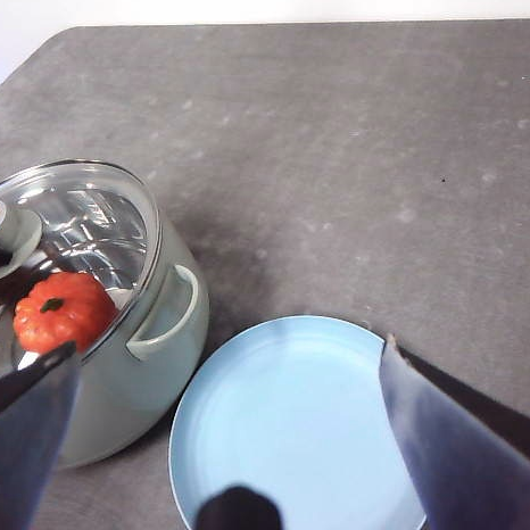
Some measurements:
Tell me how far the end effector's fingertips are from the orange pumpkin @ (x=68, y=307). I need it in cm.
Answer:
approximately 30.1 centimetres
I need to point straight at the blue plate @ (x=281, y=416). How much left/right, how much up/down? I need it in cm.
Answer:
right 4.1 centimetres and down 19.8 centimetres
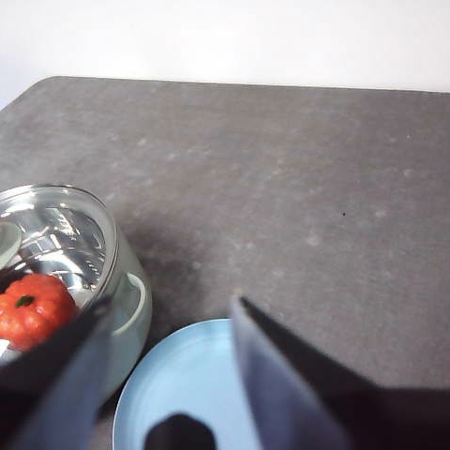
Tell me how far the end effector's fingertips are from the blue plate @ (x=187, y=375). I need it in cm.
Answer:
approximately 32.6 centimetres
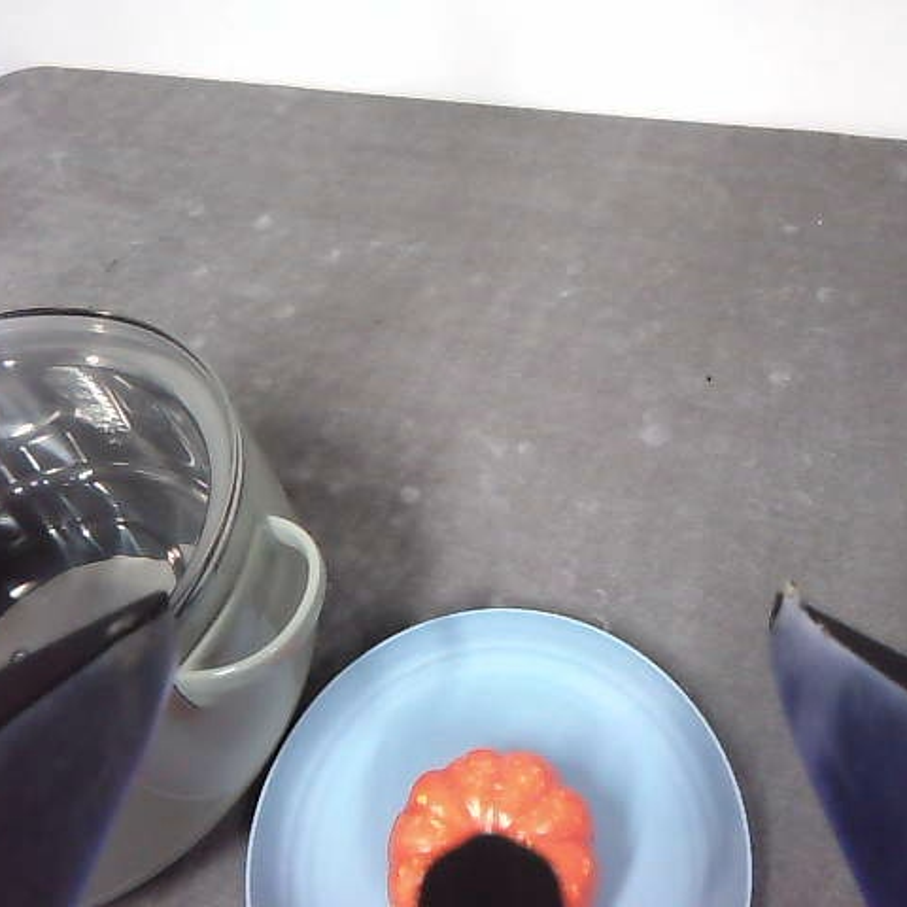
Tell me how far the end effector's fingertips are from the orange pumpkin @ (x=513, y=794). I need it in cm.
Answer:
approximately 20.9 centimetres
